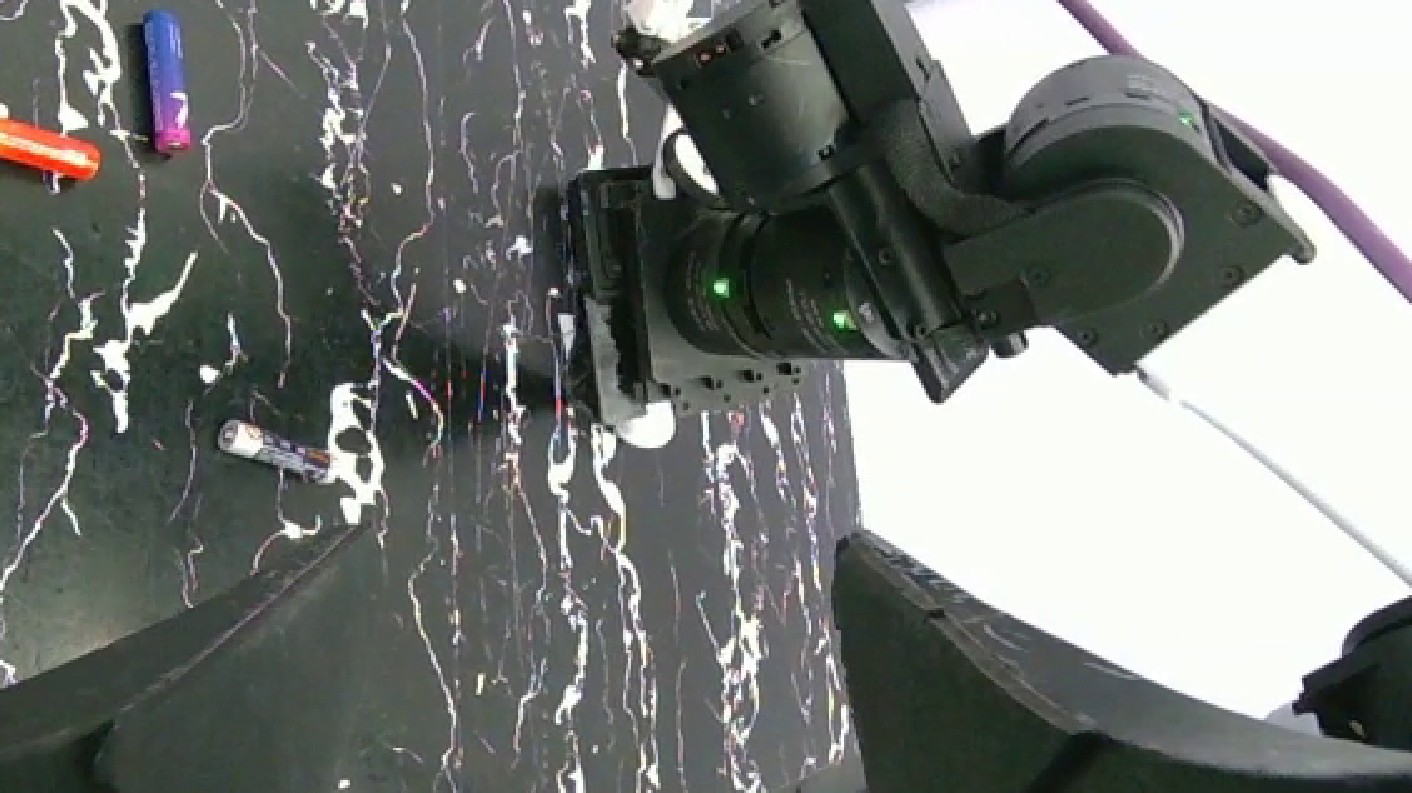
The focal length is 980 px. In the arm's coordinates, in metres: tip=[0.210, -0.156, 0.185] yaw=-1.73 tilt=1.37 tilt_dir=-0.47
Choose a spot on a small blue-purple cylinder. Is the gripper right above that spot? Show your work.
Small blue-purple cylinder: at (163, 33)
Spot straight below the gripper: (1, 621)
Offset right in the image: about 0.005 m
Offset up in the image: about 0.181 m
Image right, in the arm's axes = (cos(yaw), sin(yaw)) = (cos(-1.73), sin(-1.73)) = (-0.159, -0.987)
Image up, in the arm's axes = (-sin(yaw), cos(yaw)) = (0.987, -0.159)
Move = offset right * image right + offset up * image up = 0.005 * (-0.159, -0.987) + 0.181 * (0.987, -0.159) = (0.178, -0.034) m
New position = tip + move = (0.210, -0.156) + (0.178, -0.034) = (0.388, -0.190) m
Length of the move = sqrt(0.178^2 + (-0.034)^2) = 0.181 m
Lined up (within 0.02 m)? 0.181 >= 0.02, so no
